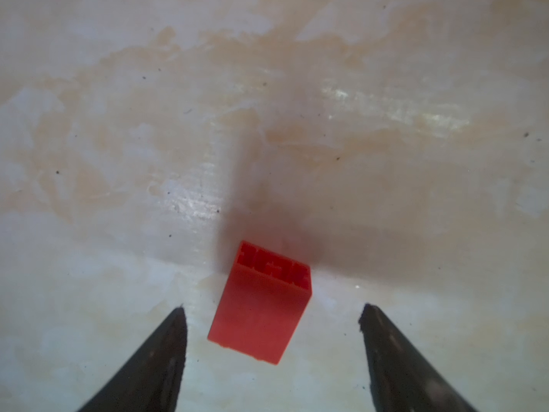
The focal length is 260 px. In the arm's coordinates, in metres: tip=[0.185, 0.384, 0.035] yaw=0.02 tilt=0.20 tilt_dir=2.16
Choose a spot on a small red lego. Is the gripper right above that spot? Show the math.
Small red lego: pixel (266, 294)
Where the gripper would land: (272, 308)
Offset right in the image ≈ -0.002 m
Offset up in the image ≈ 0.007 m
Image right, in the arm's axes = (cos(yaw), sin(yaw)) = (cos(0.02), sin(0.02)) = (1.000, 0.020)
Image up, in the arm's axes = (-sin(yaw), cos(yaw)) = (-0.020, 1.000)
Move = offset right × image right + offset up × image up = -0.002 × (1.000, 0.020) + 0.007 × (-0.020, 1.000) = (-0.002, 0.007) m
Target = tip + move = (0.185, 0.384) + (-0.002, 0.007) = (0.183, 0.391) m
Length of the move = √((-0.002)² + 0.007²) = 0.007 m
Lined up (within 0.02 m)? 0.007 < 0.02, so yes
